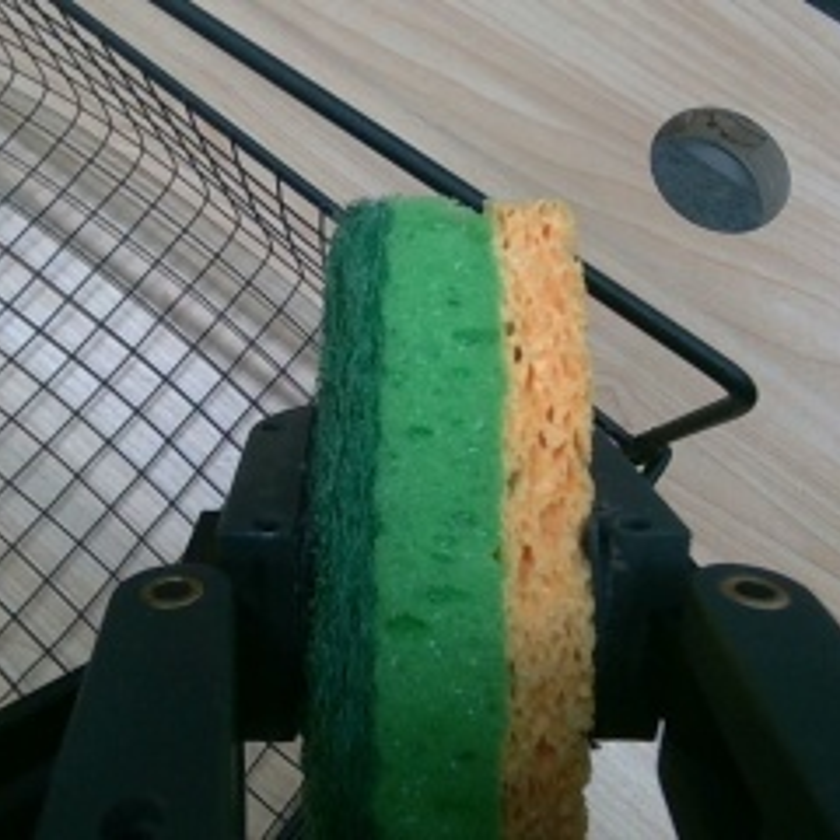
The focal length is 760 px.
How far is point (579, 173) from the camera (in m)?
0.26
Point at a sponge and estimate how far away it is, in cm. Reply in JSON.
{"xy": [453, 677], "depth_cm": 6.7}
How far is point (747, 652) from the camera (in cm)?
6.3
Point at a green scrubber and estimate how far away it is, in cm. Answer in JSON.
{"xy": [404, 719], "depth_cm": 6.7}
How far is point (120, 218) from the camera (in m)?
0.24
